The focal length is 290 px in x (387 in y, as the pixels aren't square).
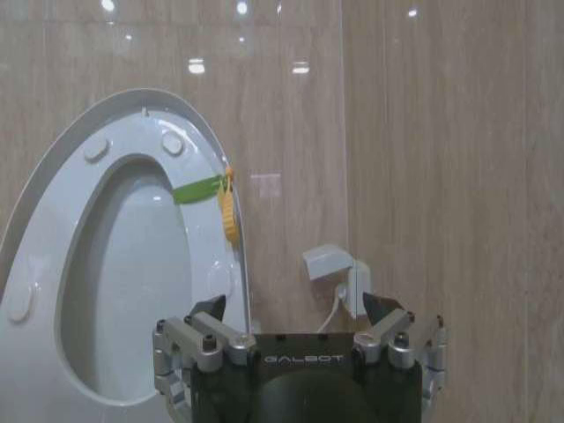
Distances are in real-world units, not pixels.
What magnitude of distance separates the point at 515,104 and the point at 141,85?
81.1cm

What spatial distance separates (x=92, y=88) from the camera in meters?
0.75

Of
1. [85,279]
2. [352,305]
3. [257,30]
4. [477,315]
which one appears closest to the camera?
[477,315]

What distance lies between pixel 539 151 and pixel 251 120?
643 mm

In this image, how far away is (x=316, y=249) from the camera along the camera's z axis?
765 mm

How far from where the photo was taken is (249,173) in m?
0.80

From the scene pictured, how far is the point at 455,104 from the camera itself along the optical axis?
41.3 centimetres

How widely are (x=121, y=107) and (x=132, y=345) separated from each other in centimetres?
33.5

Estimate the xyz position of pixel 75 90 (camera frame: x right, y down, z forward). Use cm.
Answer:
(-55.4, -25.1, 74.7)

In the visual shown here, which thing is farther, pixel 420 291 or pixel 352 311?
pixel 352 311

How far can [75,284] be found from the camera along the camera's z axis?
46.4cm

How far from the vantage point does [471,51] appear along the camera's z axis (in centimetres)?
37.9

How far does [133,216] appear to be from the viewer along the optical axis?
521mm

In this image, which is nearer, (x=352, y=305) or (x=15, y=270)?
(x=15, y=270)

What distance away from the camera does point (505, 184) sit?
33.3 centimetres

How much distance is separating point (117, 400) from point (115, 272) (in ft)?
0.52

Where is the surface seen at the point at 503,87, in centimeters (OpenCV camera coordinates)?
(25.9, -11.4, 33.2)

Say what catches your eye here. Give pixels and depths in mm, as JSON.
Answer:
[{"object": "lid", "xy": [123, 263], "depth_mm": 507}]
